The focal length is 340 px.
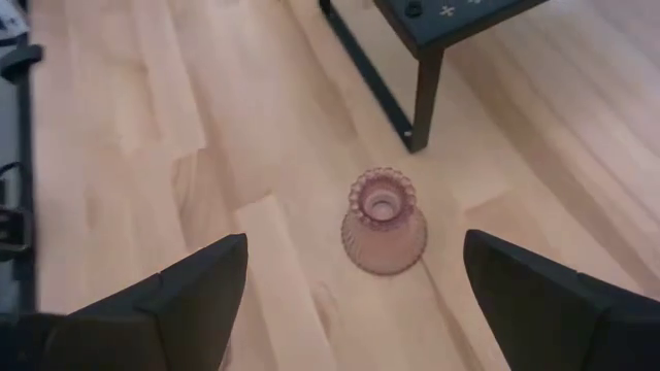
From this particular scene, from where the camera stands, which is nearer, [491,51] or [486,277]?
[486,277]

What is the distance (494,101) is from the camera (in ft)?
0.985

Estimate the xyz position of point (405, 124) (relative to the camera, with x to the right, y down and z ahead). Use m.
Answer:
(0.072, -0.058, 0.306)

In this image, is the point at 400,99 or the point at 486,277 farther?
the point at 400,99

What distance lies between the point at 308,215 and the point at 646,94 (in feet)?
0.985

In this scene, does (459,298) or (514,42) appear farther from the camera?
(514,42)

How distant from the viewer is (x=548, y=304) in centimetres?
7.2

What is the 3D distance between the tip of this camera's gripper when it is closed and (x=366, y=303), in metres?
0.166

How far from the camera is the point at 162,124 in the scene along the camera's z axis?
0.359 metres

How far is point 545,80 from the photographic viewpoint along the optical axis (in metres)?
0.299

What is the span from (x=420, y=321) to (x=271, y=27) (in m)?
0.342

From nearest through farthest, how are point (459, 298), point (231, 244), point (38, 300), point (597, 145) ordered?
point (231, 244) < point (459, 298) < point (597, 145) < point (38, 300)

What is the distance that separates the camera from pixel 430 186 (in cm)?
28.3

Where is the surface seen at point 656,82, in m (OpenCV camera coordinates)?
(0.276, -0.088, 0.280)

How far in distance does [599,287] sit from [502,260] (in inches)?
0.84

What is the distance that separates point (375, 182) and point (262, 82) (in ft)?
0.702

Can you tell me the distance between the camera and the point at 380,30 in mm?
353

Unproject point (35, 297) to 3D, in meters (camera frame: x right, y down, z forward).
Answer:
(-0.271, 0.102, 0.309)

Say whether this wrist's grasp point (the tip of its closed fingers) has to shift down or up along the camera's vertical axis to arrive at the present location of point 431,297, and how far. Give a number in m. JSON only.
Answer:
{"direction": "down", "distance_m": 0.064}

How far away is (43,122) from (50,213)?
0.419 ft

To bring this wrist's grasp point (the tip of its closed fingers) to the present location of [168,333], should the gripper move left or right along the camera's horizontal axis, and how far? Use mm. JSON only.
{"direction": "left", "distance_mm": 40}

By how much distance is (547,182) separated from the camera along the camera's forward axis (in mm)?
266

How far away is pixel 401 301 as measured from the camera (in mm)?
254

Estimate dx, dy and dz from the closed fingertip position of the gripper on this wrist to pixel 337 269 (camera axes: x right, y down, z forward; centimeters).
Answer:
(-0.2, 4.8, 16.2)

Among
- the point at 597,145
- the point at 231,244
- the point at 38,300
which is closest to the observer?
the point at 231,244

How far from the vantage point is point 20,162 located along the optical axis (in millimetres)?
374

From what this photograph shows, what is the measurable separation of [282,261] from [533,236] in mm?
199
